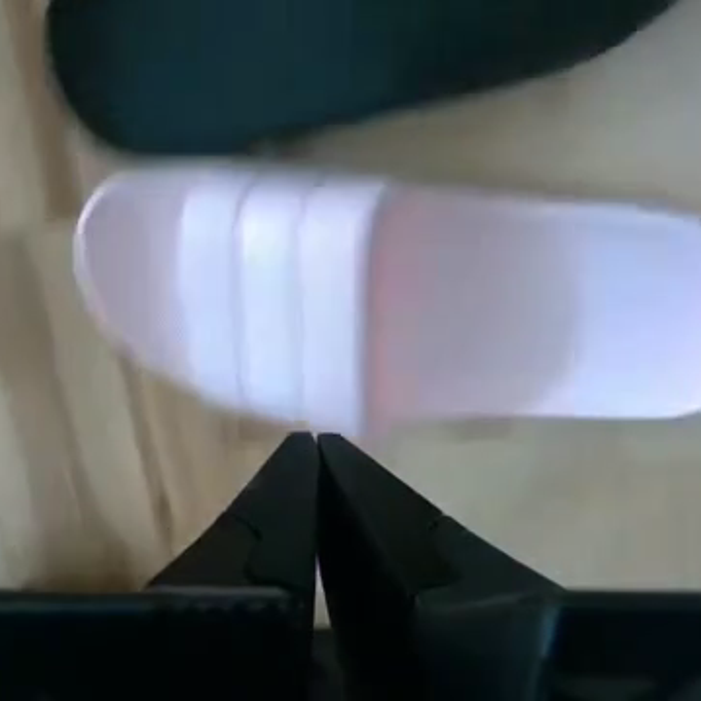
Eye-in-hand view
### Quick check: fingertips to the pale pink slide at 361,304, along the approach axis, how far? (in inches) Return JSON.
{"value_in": 5.1}

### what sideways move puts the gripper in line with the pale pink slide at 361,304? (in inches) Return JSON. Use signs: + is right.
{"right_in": 0.9}

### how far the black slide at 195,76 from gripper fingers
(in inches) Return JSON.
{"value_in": 6.8}

